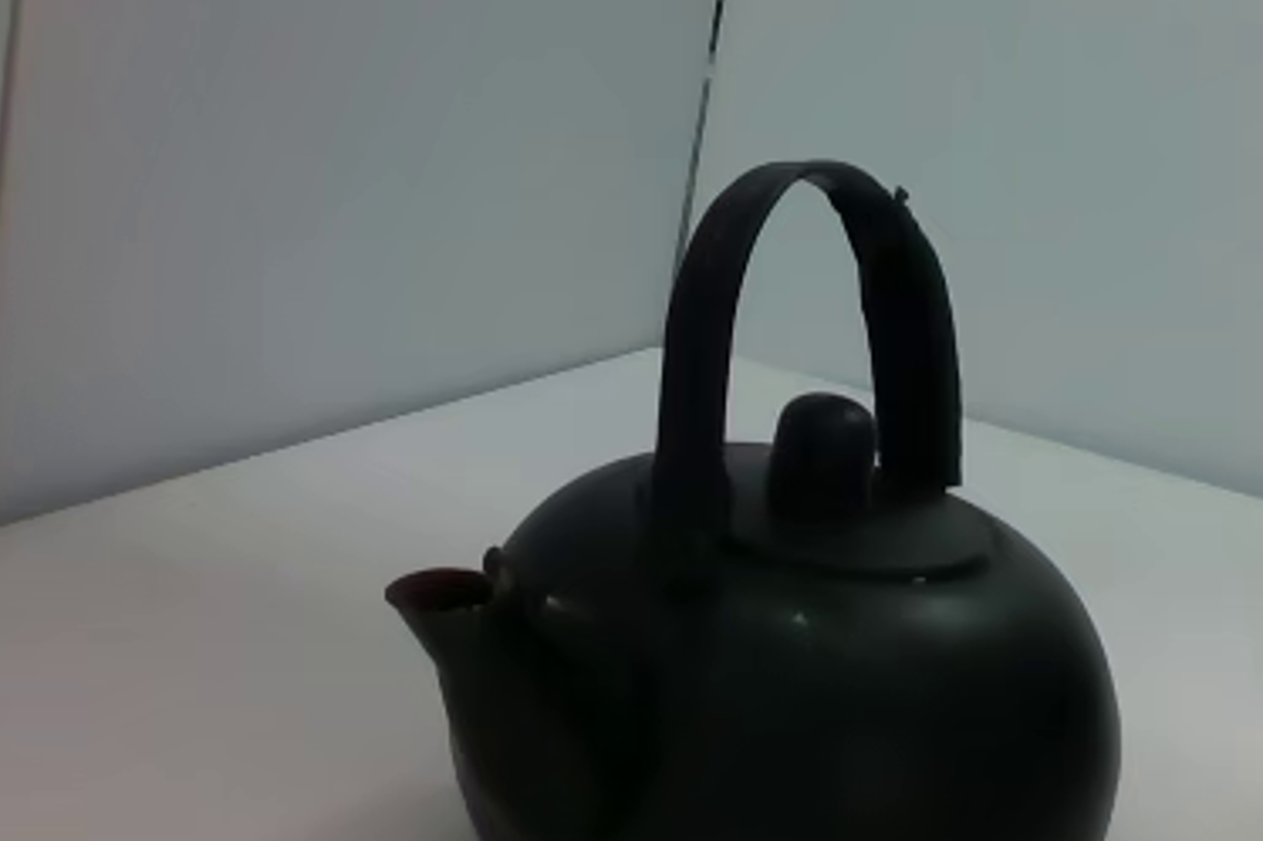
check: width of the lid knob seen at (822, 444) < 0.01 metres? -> Nope.
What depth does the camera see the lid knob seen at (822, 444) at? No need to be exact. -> 41 centimetres.
